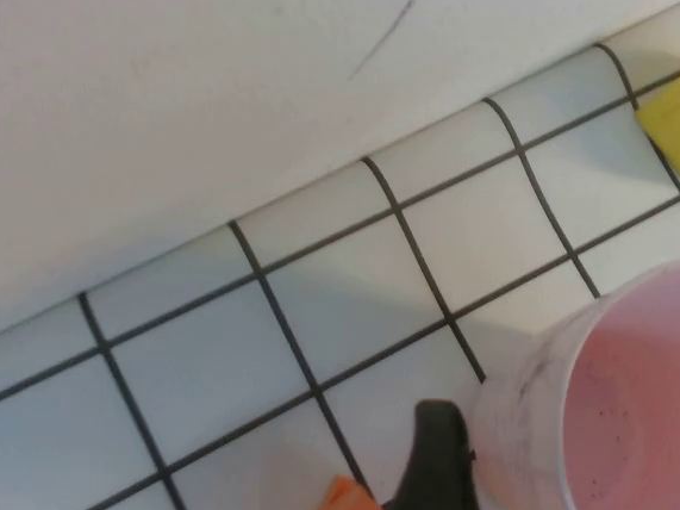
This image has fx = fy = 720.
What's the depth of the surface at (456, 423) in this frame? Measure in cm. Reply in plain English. Measured from the camera, the surface at (456, 423) is 10.0 cm away.
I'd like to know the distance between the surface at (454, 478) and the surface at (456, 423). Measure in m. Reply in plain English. Measured point to point, the surface at (454, 478) and the surface at (456, 423) are 0.015 m apart.
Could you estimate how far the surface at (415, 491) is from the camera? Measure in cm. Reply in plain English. The estimated depth of the surface at (415, 491) from the camera is 8.3 cm.
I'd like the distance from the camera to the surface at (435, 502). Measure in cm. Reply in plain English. The surface at (435, 502) sits 8.1 cm from the camera.
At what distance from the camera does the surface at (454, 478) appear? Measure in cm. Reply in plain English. The depth of the surface at (454, 478) is 8.6 cm.
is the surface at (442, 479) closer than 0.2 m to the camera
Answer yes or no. Yes.
